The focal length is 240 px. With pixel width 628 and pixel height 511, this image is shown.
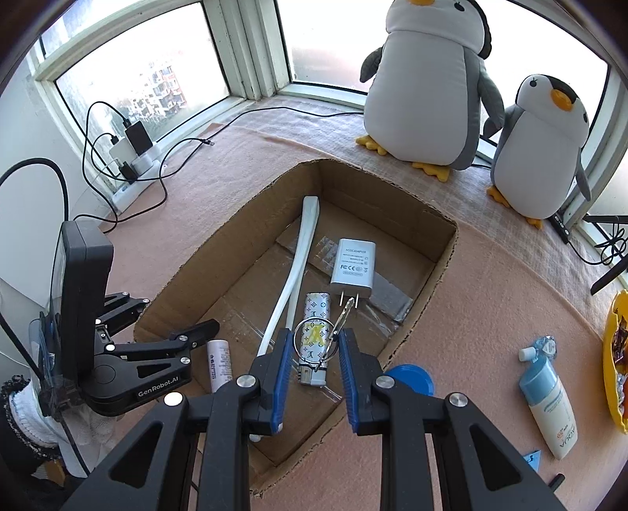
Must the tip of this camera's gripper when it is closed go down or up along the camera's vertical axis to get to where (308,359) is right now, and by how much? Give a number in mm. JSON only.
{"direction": "down", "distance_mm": 31}

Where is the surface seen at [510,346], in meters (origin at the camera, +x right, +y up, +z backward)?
(0.196, -0.073, -0.178)

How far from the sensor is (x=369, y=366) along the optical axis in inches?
3.59

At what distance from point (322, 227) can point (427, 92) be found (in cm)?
21.7

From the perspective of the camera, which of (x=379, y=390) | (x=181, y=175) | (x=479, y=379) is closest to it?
(x=379, y=390)

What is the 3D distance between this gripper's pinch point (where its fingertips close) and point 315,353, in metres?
0.06

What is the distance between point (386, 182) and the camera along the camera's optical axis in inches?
7.95

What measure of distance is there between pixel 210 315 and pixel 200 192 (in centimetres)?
20.7

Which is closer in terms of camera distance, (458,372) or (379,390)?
(379,390)

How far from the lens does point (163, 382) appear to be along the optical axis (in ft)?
0.41

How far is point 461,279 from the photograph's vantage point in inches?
8.60

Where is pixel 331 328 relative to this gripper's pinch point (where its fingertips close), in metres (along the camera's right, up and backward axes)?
(0.013, -0.010, -0.073)

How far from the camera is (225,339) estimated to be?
0.21 m

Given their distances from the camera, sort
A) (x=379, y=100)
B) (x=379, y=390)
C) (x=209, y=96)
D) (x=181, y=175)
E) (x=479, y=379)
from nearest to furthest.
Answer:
(x=379, y=390), (x=479, y=379), (x=379, y=100), (x=181, y=175), (x=209, y=96)

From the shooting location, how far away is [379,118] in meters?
0.28

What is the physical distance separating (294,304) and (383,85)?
0.30 m

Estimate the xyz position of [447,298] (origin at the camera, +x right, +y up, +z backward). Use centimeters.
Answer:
(12.9, -2.4, -21.1)

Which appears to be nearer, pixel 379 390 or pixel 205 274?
pixel 379 390

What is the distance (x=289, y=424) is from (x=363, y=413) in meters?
0.14

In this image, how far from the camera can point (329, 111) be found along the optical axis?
40.8 centimetres

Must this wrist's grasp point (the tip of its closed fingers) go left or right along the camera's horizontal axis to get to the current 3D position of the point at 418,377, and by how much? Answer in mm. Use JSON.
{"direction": "right", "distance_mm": 83}

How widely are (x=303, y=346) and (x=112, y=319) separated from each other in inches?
6.68

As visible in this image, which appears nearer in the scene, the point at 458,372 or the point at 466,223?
the point at 458,372

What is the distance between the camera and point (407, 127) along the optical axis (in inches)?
10.26

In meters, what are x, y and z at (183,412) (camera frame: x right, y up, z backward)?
(-0.043, -0.045, -0.061)

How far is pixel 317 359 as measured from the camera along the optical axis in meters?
0.18

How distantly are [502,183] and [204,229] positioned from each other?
0.41m
